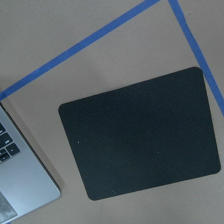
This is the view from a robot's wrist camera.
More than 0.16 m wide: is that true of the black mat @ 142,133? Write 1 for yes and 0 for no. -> 1
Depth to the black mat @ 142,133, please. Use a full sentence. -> The depth of the black mat @ 142,133 is 0.314 m.
